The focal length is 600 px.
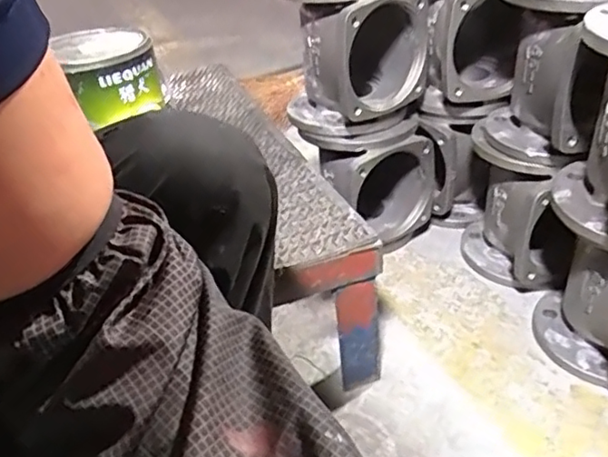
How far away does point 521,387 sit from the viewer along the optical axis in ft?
2.338

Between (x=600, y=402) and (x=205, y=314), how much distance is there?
59.0 cm

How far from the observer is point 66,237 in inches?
8.96

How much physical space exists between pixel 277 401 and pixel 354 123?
0.640 metres

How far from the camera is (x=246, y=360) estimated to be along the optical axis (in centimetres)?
24.8

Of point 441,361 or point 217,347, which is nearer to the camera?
point 217,347

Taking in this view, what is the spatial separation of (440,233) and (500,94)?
25.4cm

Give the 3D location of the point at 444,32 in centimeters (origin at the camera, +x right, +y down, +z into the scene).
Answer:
(18.8, -26.3, 81.2)

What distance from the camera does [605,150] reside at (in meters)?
0.585

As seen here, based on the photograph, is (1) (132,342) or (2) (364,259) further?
(2) (364,259)

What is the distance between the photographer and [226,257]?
0.313m

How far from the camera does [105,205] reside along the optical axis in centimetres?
24.8

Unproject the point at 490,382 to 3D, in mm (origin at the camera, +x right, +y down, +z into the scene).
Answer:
(222, 184, 726)

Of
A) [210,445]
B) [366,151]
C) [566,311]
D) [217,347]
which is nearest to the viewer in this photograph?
[210,445]

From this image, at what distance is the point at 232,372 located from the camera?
239 millimetres

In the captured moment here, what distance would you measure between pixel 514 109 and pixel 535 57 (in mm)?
89

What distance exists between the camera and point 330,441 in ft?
0.691

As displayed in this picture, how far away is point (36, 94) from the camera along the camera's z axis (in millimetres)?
213

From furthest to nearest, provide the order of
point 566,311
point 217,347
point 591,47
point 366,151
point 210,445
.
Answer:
1. point 366,151
2. point 566,311
3. point 591,47
4. point 217,347
5. point 210,445

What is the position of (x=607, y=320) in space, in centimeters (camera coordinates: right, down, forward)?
(33.0, 10.0, 66.4)

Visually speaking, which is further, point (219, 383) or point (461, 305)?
point (461, 305)

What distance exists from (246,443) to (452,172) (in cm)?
76.1

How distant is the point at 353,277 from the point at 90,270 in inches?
16.14
